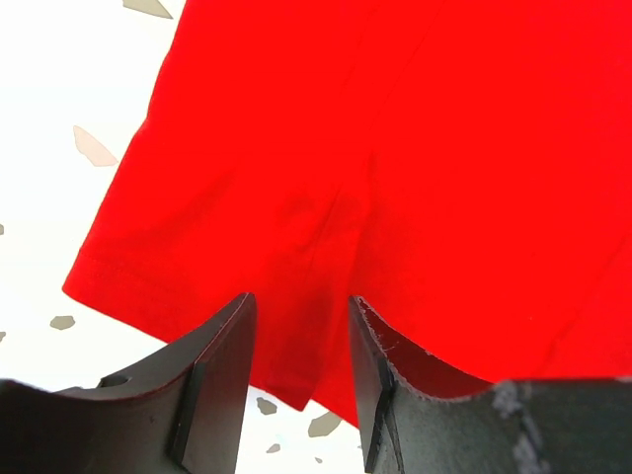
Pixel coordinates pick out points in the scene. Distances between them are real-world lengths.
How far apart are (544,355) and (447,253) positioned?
77 millimetres

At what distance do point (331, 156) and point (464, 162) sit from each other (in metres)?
0.065

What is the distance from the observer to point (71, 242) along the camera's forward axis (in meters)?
0.197

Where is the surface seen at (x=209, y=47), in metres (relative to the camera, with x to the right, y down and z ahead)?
(-0.052, -0.089, 0.177)

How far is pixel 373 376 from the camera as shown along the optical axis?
82 millimetres

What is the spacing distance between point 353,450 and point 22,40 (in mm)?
268

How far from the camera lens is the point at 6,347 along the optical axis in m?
0.205

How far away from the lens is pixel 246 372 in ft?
0.408

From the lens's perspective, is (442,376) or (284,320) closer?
(442,376)

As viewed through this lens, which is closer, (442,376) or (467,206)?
(442,376)

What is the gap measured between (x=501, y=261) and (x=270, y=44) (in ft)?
0.506

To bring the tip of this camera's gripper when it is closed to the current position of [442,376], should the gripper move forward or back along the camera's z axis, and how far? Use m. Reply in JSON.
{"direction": "back", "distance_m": 0.074}

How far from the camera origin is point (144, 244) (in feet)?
0.609

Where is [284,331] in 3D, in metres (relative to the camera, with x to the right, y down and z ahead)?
(-0.019, 0.046, 0.195)

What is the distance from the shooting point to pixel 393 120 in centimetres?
18.5

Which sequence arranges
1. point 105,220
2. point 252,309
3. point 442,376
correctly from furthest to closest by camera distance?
1. point 105,220
2. point 252,309
3. point 442,376

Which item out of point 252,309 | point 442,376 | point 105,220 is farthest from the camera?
point 105,220

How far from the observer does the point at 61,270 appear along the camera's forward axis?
0.199 meters

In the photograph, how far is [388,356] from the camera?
0.086 m

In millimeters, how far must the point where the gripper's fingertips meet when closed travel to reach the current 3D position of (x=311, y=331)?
52

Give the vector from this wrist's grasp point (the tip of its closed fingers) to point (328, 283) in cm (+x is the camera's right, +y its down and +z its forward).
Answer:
(1.1, -0.2, 4.7)

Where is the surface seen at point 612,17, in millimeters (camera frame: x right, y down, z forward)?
(136, -104, 178)

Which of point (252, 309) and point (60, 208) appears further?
point (60, 208)

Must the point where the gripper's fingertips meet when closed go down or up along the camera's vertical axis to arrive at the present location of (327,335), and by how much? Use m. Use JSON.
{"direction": "down", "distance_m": 0.024}

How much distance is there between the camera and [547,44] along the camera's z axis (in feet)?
0.590

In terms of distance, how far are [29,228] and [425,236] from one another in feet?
0.665

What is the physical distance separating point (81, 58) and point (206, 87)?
0.214ft
